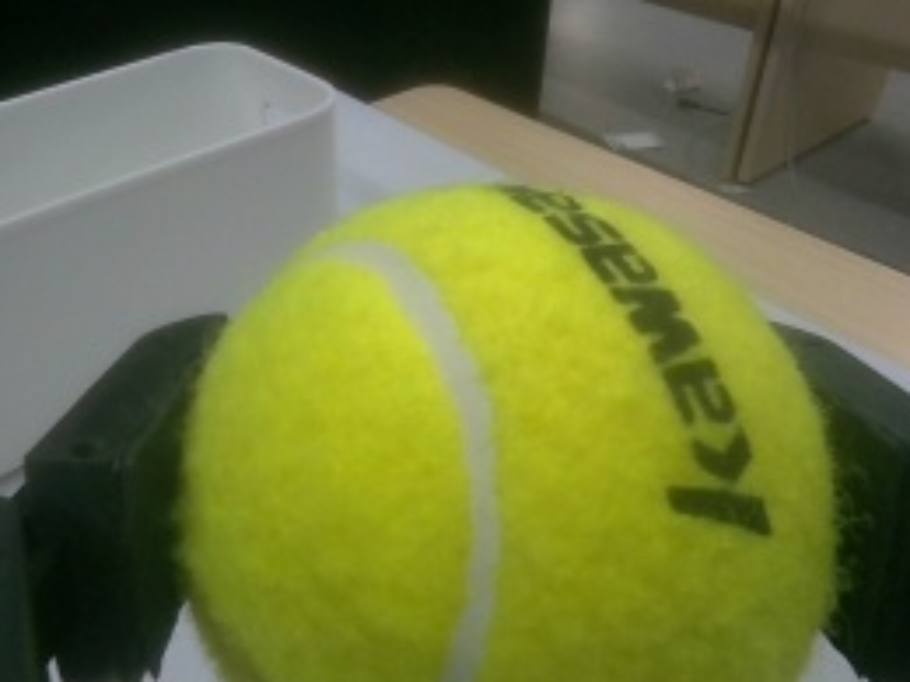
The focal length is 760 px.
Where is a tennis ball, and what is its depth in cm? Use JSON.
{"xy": [505, 512], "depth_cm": 5.6}
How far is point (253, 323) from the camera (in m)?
0.072
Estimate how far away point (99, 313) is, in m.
0.257
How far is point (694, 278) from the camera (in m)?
0.068
